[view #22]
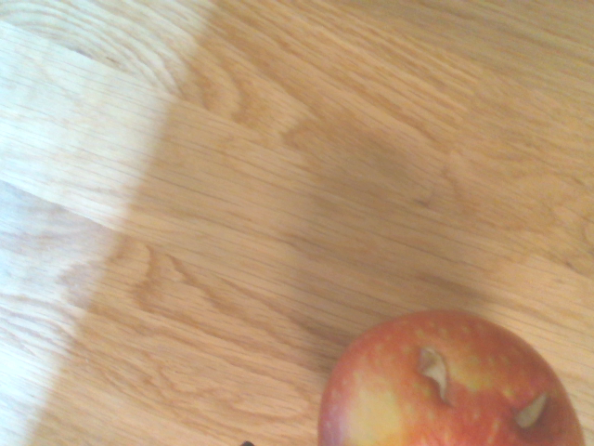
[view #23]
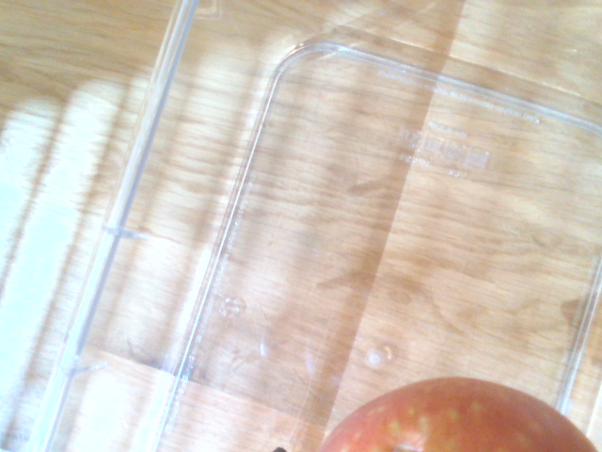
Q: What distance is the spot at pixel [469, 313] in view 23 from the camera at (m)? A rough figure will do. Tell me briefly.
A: Looks like 0.23 m.
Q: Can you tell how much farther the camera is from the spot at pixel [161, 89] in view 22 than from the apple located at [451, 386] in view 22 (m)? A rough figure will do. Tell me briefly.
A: Close to 0.06 m.
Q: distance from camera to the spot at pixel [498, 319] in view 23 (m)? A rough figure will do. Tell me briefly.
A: Around 0.23 m.
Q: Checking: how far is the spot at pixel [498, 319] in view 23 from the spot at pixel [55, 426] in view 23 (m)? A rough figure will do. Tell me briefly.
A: Roughly 0.18 m in a straight line.
